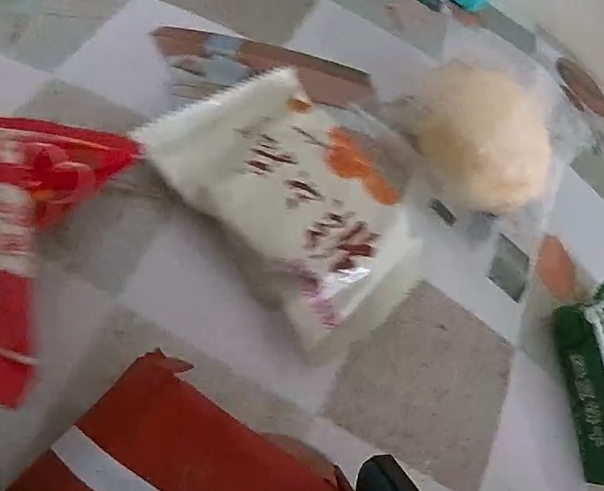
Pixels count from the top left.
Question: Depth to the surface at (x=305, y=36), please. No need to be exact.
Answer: 8in.

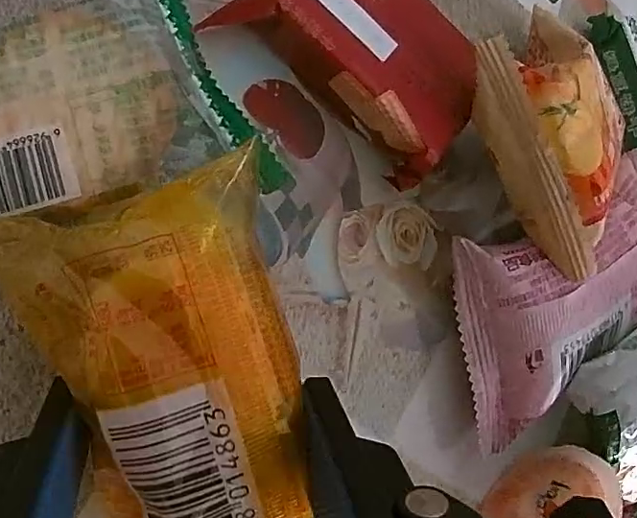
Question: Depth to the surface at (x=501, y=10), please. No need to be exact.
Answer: 9in.

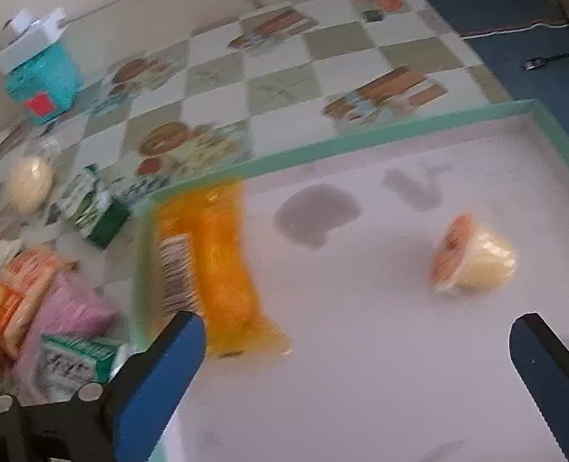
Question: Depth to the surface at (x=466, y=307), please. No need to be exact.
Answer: 7in.

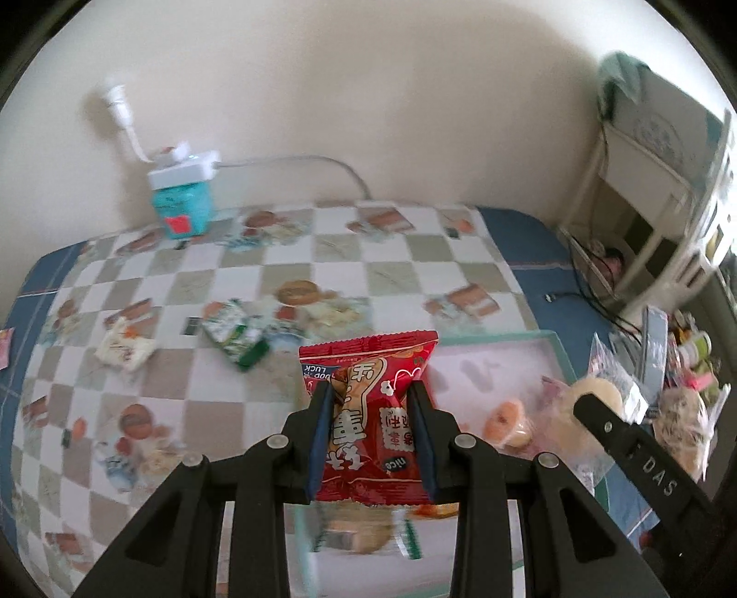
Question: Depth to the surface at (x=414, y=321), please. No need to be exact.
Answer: 12in.

